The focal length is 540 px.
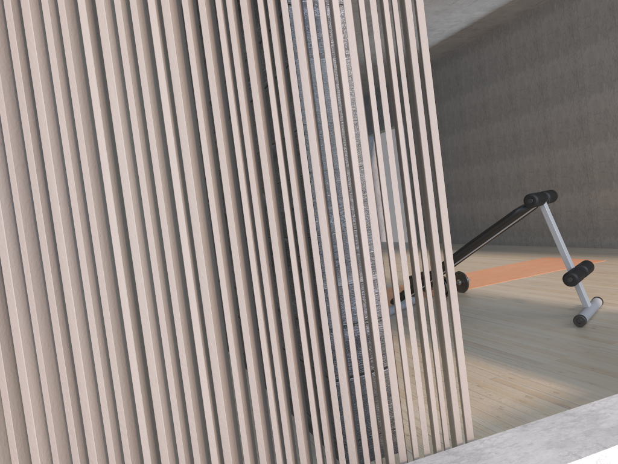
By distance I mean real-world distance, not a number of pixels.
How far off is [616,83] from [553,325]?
11.5 feet

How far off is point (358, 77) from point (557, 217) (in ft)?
19.1

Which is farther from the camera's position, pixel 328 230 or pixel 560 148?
pixel 560 148

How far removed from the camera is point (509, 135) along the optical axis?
6.78m

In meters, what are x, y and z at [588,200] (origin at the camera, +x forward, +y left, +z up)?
(5.80, -3.03, 0.34)

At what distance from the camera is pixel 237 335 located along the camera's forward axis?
107 cm

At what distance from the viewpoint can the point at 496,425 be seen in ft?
6.08

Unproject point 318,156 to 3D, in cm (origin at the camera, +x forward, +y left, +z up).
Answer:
(110, -2, 16)

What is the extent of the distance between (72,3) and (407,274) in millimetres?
838

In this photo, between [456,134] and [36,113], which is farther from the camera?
[456,134]

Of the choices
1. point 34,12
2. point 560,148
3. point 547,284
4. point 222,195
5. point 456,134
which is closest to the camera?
point 34,12

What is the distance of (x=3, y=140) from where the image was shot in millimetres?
920

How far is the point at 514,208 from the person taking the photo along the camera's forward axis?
6.88 m

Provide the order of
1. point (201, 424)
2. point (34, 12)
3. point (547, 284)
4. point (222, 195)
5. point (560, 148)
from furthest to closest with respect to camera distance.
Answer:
point (560, 148) > point (547, 284) > point (222, 195) > point (201, 424) > point (34, 12)

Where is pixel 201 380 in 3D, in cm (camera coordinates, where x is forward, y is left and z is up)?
(101, 20, -28)

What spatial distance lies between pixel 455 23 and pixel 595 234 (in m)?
2.88

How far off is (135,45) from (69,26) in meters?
0.12

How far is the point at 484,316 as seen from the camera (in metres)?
3.40

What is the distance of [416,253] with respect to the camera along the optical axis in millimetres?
1176

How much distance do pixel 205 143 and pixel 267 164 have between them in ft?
0.41

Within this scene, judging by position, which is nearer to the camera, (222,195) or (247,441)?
(247,441)

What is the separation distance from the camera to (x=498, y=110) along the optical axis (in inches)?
272

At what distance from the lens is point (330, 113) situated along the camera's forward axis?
1660mm
